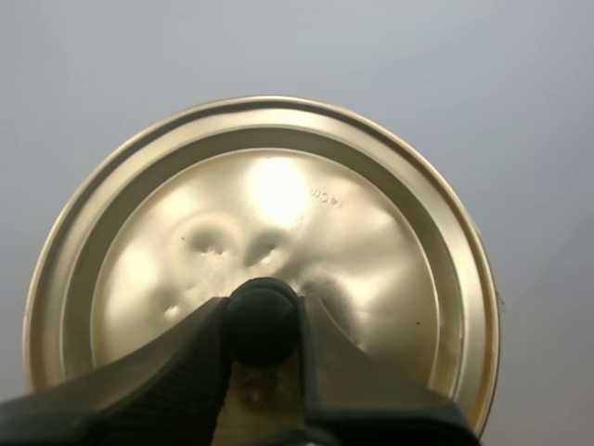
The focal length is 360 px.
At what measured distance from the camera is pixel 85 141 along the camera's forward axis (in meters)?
0.344

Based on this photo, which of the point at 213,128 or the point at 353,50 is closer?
the point at 213,128

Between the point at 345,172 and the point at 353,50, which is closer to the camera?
the point at 345,172

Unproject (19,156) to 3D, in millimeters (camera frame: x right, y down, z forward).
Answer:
(-266, -61, 334)

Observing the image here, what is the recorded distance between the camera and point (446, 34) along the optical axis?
0.379 m

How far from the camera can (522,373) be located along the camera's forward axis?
1.512 ft

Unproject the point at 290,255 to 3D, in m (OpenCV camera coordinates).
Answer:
(-0.005, 0.013, 0.141)

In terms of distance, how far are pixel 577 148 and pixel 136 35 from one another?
0.493 meters

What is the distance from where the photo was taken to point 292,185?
0.144 meters

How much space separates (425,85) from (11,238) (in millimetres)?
436

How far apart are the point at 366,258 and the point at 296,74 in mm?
279

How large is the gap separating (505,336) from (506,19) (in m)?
0.367

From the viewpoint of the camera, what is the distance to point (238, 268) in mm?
139

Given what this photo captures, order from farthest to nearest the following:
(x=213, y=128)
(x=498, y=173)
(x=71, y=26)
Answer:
(x=498, y=173)
(x=71, y=26)
(x=213, y=128)

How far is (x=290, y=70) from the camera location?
0.365 meters

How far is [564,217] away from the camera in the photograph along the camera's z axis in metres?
0.425

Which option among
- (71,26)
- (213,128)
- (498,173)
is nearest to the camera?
(213,128)

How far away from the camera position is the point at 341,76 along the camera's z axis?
369 millimetres

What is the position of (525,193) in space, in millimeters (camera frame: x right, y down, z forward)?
(254, -33, 410)

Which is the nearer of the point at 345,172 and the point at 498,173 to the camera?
the point at 345,172

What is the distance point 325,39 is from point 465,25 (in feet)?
0.502

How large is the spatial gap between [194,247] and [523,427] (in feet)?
1.809

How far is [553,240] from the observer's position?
427 mm
